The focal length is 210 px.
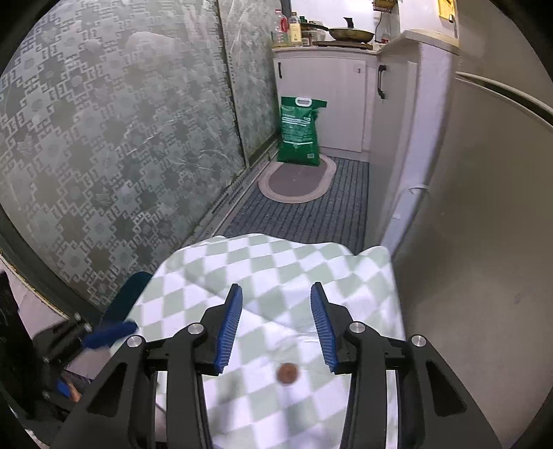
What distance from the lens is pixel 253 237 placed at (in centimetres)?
31.4

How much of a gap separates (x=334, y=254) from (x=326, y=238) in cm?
60.9

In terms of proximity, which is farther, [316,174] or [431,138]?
[316,174]

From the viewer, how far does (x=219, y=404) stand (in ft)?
0.47

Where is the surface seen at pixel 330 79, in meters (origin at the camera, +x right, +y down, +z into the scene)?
(0.306, -0.856, 0.924)

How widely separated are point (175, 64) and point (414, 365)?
77.5cm

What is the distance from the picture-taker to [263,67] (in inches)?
37.58

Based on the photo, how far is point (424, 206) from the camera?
33.8 centimetres

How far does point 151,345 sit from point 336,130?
1349mm

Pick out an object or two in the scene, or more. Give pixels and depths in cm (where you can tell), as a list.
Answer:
- fridge (484, 207)
- small brown round scrap (288, 373): 16.6 cm
- oval mat (297, 179): 114.0 cm
- green sack (299, 131): 113.6 cm
- patterned frosted glass door (103, 155)

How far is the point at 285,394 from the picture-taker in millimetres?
152

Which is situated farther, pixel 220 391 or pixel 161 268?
pixel 161 268

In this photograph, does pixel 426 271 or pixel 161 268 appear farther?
pixel 426 271

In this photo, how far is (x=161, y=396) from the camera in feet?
0.46

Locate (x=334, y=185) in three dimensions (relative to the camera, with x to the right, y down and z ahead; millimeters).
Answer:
(310, -251, 1080)

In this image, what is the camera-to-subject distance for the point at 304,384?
0.16m

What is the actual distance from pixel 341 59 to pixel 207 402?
1.34 meters

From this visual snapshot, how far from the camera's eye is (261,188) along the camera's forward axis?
3.641ft
